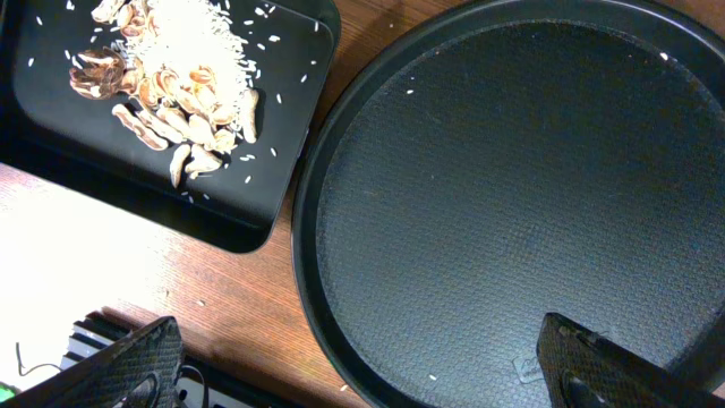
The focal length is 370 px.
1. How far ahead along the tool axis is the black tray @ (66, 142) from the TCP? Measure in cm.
22.1 cm or so.
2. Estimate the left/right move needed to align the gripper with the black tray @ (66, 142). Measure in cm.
About 24.5 cm to the left.
